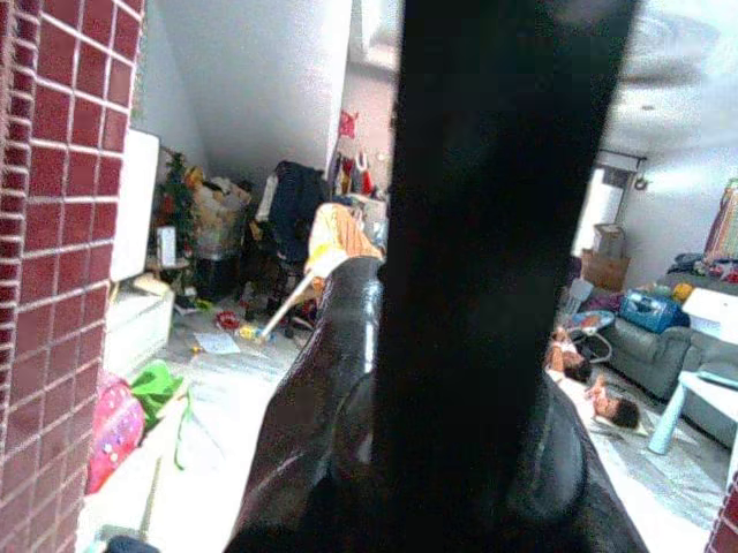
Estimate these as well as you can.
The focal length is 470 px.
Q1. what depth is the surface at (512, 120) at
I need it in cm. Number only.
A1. 4.9

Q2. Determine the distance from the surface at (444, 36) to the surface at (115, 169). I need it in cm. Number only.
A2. 58.7

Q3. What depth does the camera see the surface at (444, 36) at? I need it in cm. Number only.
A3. 4.7

